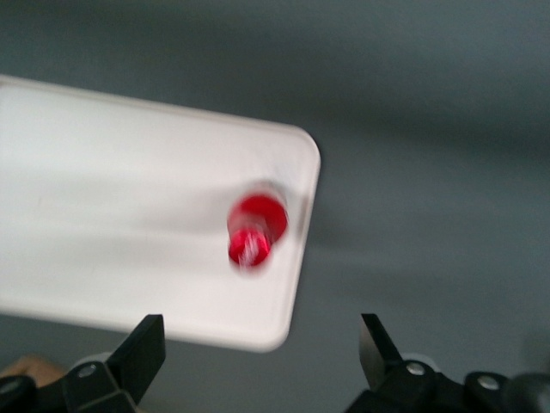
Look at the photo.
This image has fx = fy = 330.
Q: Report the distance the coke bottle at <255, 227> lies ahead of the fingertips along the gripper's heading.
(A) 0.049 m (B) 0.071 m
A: B
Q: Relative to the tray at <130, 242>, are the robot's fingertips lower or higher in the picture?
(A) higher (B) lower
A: B
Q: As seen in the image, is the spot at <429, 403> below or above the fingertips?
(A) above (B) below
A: B
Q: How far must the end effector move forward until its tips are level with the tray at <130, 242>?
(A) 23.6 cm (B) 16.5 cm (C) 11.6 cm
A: A
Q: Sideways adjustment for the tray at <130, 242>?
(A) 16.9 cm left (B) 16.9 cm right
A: A
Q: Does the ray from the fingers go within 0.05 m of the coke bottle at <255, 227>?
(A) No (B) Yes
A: B
